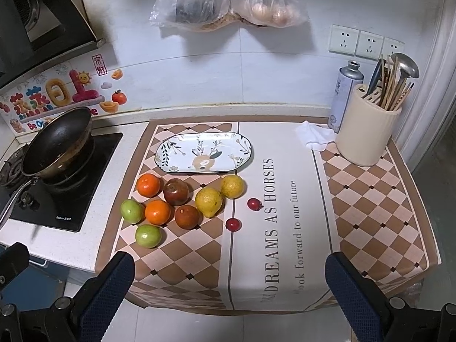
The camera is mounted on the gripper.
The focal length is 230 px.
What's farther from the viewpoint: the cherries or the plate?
the plate

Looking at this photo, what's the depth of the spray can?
about 57.9 cm

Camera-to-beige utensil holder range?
about 52.4 cm

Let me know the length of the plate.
about 28.4 cm

